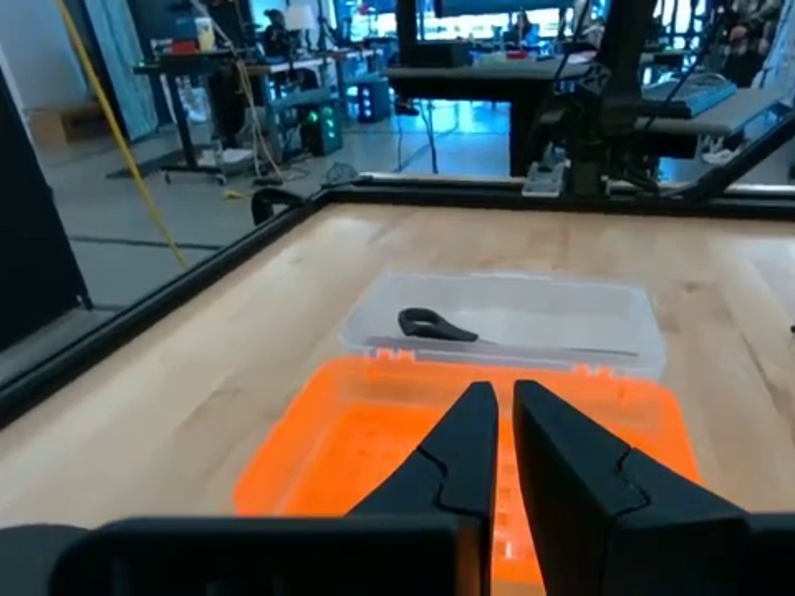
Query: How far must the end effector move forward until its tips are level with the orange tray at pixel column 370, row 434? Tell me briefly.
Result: 18.0 cm ahead.
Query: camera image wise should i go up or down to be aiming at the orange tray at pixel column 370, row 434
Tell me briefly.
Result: Needs to go down.
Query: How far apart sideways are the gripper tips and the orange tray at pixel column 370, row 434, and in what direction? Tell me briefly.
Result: Close to 5.9 cm left.
